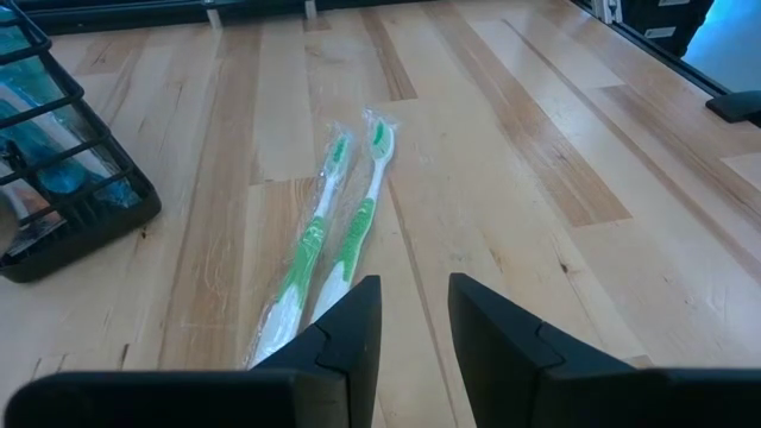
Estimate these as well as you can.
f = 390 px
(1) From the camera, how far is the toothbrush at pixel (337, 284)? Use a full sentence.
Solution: The estimated depth of the toothbrush at pixel (337, 284) from the camera is 182 mm.
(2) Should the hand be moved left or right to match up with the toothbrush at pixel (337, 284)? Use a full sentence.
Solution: The toothbrush at pixel (337, 284) is positioned to the gripper's left.
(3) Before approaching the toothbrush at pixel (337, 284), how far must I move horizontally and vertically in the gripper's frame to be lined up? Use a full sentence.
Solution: The in-plane displacement from the gripper axis to the toothbrush at pixel (337, 284) amounts to 32 mm to the left and 36 mm down.
